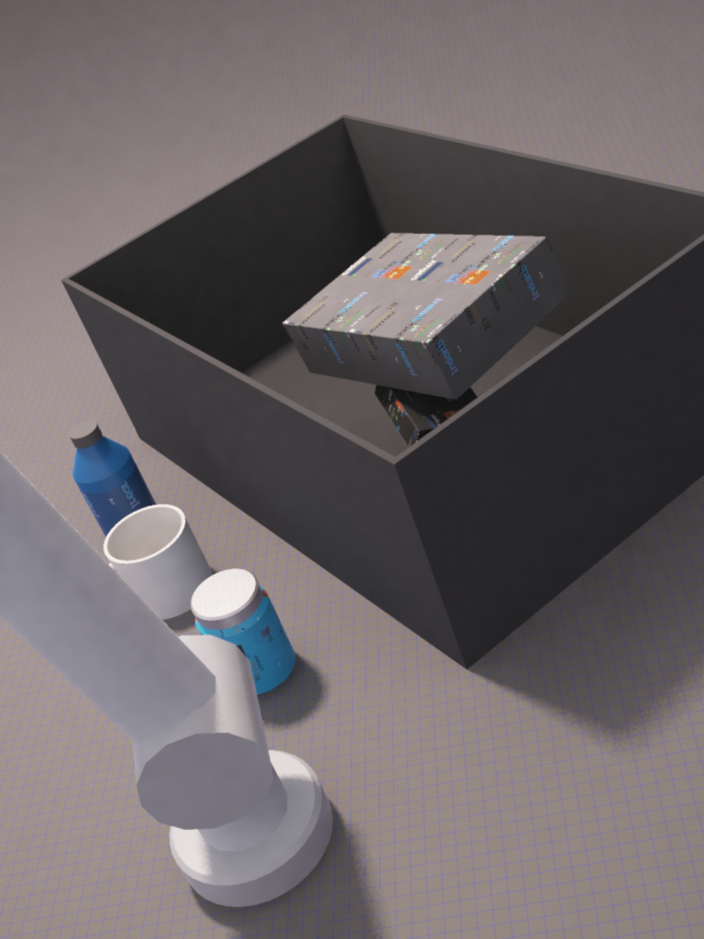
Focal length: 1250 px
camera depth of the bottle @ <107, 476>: 1237mm
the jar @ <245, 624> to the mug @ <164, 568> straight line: 164mm
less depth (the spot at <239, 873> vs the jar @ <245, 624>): the spot at <239, 873>
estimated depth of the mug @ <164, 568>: 1166mm
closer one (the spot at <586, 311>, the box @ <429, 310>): the box @ <429, 310>
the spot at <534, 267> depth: 1075mm
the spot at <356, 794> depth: 962mm
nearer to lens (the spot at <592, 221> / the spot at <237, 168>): the spot at <592, 221>
